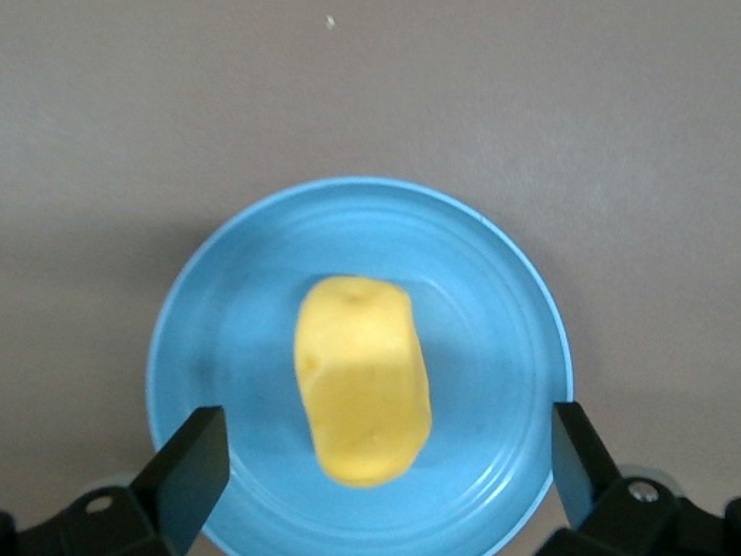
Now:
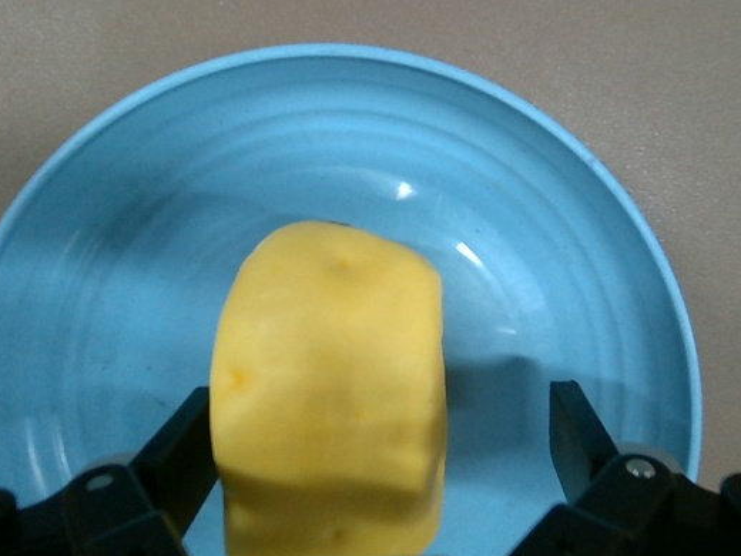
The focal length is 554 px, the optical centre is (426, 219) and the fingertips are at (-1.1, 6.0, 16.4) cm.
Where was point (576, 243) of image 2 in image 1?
[488, 263]
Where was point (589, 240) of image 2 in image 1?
[494, 261]
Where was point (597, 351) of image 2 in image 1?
[514, 327]
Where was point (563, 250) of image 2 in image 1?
[482, 268]
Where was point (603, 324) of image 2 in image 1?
[513, 309]
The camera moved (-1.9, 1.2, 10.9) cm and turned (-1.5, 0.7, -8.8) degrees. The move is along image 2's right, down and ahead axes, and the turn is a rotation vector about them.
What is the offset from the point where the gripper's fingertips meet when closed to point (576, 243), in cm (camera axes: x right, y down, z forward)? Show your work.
In image 1: (488, 263)
Lens distortion: small
Without the rotation = (488, 263) rotated by (1.5, -0.7, 8.8) degrees = (475, 257)
Shift in x = 475 − 576 = -101 px
Pixels from centre = 475 − 426 = 49 px
Depth = (focal length × move right − pixels from centre × move ahead) ÷ shift = (554 × (-1.9) − 49 × 10.9) ÷ (-101) = (-1052.6 − 534.1) ÷ (-101) = -1586.7 ÷ (-101) = 15.7 cm
Right of the camera = (x − centre x) × depth ÷ focal length = (576 − 426) × 15.7 ÷ 554 = 4.3 cm
Down from the camera = (y − centre y) × depth ÷ focal length = (243 − 219) × 15.7 ÷ 554 = 0.7 cm
Offset = (right, down, depth) − fingertips = (4.3, 0.7, 15.7) − (-1.1, 6.0, 16.4) = (5.4, -5.3, -0.7) cm
If I closed now, would that point be between the fingertips? no
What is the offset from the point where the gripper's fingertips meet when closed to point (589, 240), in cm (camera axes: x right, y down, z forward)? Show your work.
In image 1: (494, 261)
Lens distortion: small
Without the rotation = (494, 261) rotated by (1.5, -0.7, 8.8) degrees = (481, 256)
Shift in x = 481 − 589 = -108 px
Pixels from centre = 481 − 426 = 55 px
Depth = (focal length × move right − pixels from centre × move ahead) ÷ shift = (554 × (-1.9) − 55 × 10.9) ÷ (-108) = (-1052.6 − 599.5) ÷ (-108) = -1652.1 ÷ (-108) = 15.3 cm
Right of the camera = (x − centre x) × depth ÷ focal length = (589 − 426) × 15.3 ÷ 554 = 4.5 cm
Down from the camera = (y − centre y) × depth ÷ focal length = (240 − 219) × 15.3 ÷ 554 = 0.6 cm
Offset = (right, down, depth) − fingertips = (4.5, 0.6, 15.3) − (-1.1, 6.0, 16.4) = (5.6, -5.4, -1.1) cm
If I closed now, would that point be between the fingertips? no
